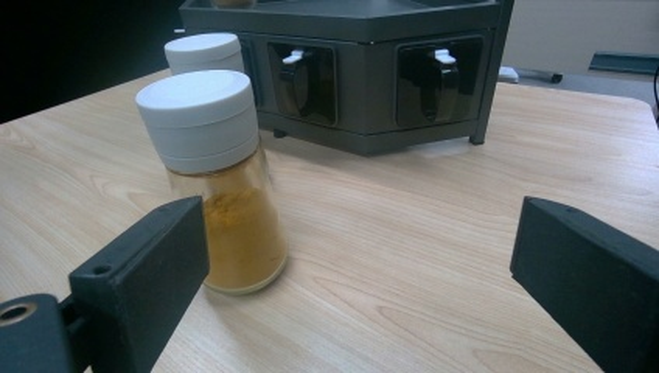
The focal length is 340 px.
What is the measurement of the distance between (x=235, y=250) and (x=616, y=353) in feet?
0.606

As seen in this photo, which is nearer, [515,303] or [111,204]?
[515,303]

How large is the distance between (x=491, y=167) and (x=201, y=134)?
291mm

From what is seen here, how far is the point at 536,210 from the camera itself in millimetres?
85

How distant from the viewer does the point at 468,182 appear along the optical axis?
0.326m

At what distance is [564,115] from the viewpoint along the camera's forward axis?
42.3cm

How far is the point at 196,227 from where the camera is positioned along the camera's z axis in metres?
0.087

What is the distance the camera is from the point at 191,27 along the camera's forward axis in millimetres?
404

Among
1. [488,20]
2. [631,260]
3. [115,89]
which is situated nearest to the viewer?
[631,260]

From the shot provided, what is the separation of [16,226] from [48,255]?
2.84 inches

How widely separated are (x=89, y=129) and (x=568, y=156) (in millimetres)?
631

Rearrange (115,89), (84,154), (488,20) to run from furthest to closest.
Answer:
(115,89) > (84,154) > (488,20)

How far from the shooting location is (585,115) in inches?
16.50

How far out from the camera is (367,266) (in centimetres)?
25.2

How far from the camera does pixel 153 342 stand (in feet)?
0.224

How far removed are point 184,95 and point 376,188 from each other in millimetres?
207

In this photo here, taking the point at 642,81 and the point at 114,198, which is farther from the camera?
the point at 642,81

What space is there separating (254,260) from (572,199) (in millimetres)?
275

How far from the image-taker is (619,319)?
0.066 metres

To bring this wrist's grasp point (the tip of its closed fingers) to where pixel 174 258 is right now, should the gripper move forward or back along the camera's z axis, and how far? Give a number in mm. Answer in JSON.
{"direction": "back", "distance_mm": 36}

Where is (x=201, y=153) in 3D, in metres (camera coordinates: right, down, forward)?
(-0.064, -0.017, 0.171)

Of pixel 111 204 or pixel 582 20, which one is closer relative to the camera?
pixel 111 204

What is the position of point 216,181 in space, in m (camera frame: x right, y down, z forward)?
(-0.061, -0.003, 0.184)

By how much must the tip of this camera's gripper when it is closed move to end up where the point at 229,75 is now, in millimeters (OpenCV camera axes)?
(-64, -68, 75)

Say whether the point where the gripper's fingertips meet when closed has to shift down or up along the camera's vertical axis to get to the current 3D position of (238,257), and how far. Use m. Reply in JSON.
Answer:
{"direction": "down", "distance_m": 0.038}

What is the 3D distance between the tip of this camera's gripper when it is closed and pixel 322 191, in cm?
22.2

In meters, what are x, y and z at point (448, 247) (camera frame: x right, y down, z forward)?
(0.092, 0.047, 0.261)
